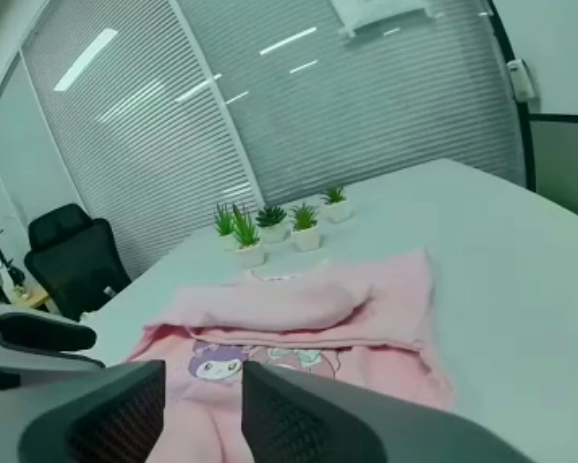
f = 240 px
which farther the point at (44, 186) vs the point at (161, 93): point at (44, 186)
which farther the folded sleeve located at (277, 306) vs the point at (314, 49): point at (314, 49)
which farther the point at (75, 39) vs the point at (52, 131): point at (52, 131)
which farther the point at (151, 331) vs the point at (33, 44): point at (33, 44)
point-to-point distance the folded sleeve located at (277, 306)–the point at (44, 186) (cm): 196.7
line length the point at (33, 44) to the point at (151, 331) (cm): 197.1
